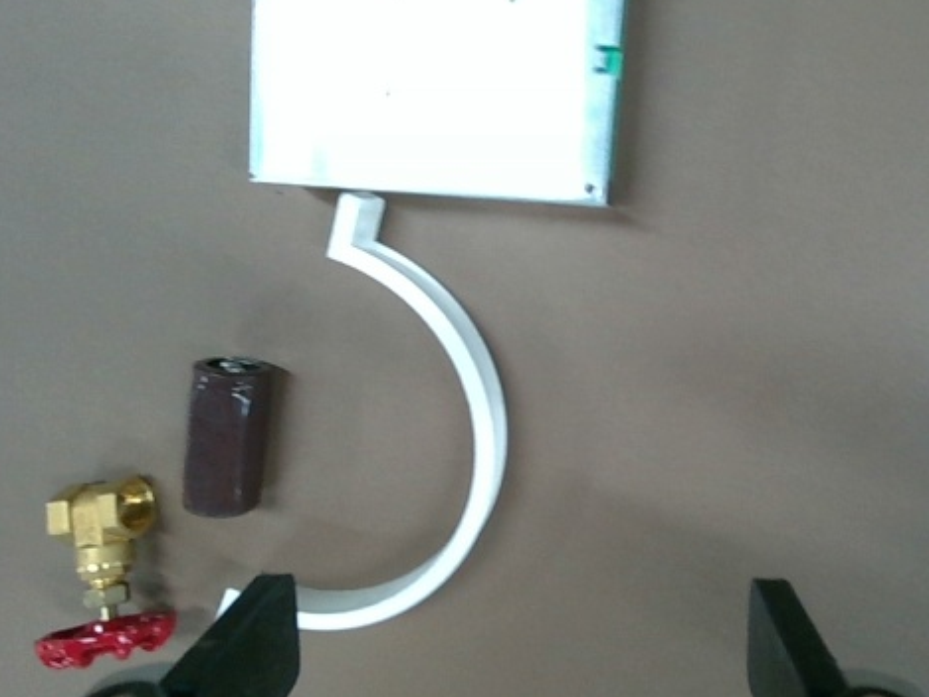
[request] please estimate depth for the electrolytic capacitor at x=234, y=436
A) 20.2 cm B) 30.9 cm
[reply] B
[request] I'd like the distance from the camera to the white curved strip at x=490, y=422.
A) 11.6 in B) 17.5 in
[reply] A
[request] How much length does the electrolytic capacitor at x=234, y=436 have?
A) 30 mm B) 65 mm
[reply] B
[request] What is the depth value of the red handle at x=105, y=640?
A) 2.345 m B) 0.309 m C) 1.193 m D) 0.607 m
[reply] B
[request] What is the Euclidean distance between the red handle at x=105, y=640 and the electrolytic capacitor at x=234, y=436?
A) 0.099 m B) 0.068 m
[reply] A
